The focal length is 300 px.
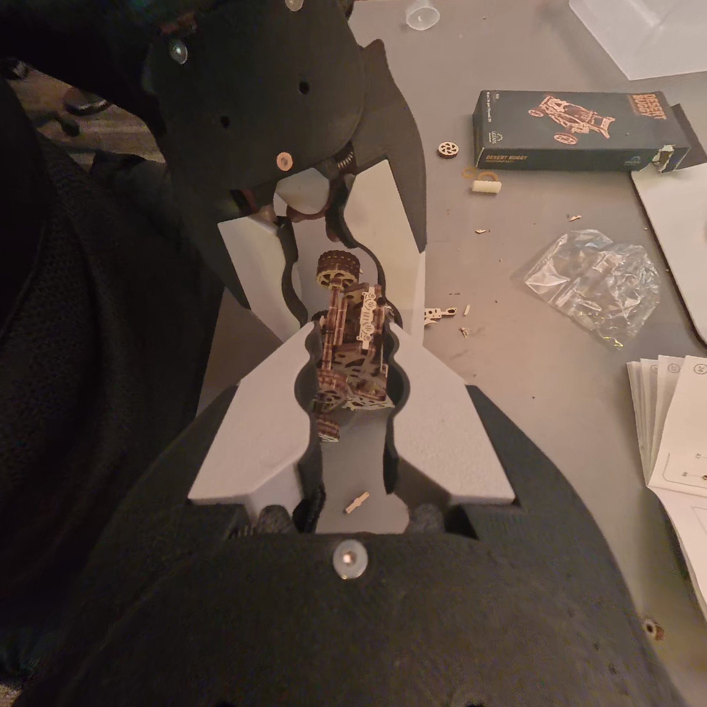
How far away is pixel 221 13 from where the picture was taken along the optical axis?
92 mm

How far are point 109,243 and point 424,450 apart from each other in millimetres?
254

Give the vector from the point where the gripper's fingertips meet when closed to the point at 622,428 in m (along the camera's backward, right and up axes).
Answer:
(-0.057, 0.190, -0.068)

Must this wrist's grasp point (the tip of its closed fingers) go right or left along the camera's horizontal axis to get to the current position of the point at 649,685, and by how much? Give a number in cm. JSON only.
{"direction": "right", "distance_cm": 4.0}

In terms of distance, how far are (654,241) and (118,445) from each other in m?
0.455

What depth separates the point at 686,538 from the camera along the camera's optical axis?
0.169 m

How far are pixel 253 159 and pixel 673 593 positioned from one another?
1.039 ft

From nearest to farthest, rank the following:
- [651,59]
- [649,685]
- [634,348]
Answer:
[649,685] < [634,348] < [651,59]

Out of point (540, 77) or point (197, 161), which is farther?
point (540, 77)

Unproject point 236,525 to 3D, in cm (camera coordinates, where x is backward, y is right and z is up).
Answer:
(-5.9, -2.3, -3.4)

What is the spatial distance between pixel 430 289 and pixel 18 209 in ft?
0.849

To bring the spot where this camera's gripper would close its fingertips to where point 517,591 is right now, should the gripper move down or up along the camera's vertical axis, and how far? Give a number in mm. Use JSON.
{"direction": "down", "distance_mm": 52}

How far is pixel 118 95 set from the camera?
17.9 centimetres

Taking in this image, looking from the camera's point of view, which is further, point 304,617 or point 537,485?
point 537,485

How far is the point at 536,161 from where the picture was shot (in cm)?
29.5

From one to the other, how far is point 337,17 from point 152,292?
0.705ft

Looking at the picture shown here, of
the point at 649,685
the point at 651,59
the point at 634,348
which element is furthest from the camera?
the point at 651,59

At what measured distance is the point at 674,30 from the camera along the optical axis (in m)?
0.308

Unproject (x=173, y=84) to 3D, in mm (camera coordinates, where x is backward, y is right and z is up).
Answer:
(-101, -61, 91)

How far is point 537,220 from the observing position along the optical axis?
283 mm

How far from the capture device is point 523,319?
0.803ft

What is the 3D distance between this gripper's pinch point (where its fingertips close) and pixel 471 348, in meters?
0.127

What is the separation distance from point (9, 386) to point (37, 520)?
7.5 centimetres

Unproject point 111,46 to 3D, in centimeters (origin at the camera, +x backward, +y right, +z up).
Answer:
(-14.4, -11.7, 14.8)

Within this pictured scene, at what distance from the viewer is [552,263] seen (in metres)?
0.256

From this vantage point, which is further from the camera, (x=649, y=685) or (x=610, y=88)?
(x=610, y=88)

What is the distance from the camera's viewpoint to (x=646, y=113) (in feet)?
0.957
